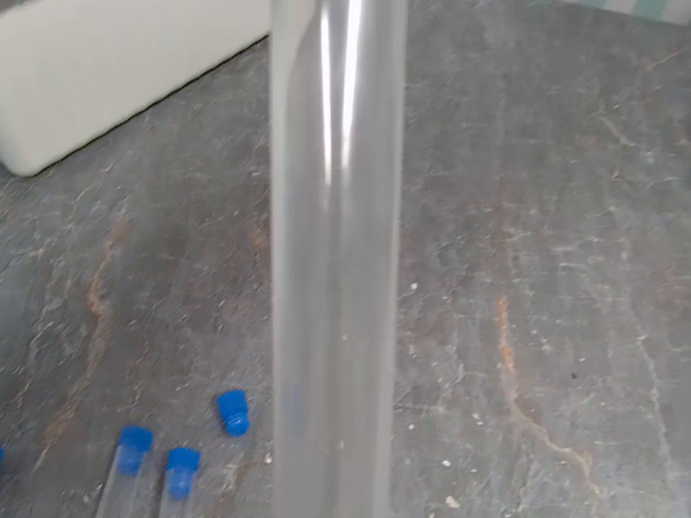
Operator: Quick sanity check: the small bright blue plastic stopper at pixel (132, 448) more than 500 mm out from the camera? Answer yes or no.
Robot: No.
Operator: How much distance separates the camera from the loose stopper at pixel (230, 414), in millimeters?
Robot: The loose stopper at pixel (230, 414) sits about 288 mm away.
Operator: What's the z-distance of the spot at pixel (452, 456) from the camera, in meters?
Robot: Looks like 0.288 m.
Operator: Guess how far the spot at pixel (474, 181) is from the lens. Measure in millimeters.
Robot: I'd estimate 425 mm.
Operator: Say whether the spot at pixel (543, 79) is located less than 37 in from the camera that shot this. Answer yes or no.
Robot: Yes.
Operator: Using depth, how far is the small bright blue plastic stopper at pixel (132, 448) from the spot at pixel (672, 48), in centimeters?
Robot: 59.1 cm or so.
